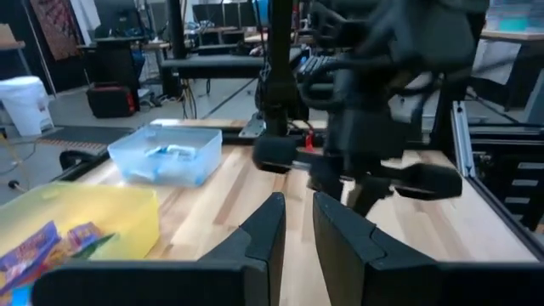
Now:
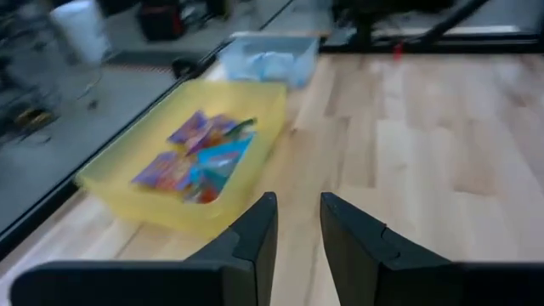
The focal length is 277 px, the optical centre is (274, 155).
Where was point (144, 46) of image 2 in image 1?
[92, 122]
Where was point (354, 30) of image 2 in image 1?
[264, 123]
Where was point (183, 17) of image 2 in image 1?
[138, 96]
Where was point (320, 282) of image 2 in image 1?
out of view
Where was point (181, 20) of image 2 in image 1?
[136, 99]
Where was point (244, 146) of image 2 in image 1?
hidden
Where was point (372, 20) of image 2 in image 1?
[284, 114]
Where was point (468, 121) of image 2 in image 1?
hidden
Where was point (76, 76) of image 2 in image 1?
[3, 152]
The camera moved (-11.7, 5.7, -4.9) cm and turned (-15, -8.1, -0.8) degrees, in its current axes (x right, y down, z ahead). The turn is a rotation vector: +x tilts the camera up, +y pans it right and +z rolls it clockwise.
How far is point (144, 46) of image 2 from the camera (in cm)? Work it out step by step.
Match in image 1: (92, 122)
Lens distortion: small
Corrected for the turn = (92, 122) rotated by (15, 8.1, 0.8) degrees = (135, 48)
Shift in x = 135 - 144 = -9 px, too small to triangulate
Depth ≈ 382.1 cm
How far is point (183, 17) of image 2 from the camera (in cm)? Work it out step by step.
Match in image 1: (138, 96)
Lens distortion: small
Corrected for the turn = (138, 96) rotated by (15, 8.1, 0.8) degrees = (175, 18)
Shift in x = 175 - 183 = -8 px, too small to triangulate
Depth ≈ 399.2 cm
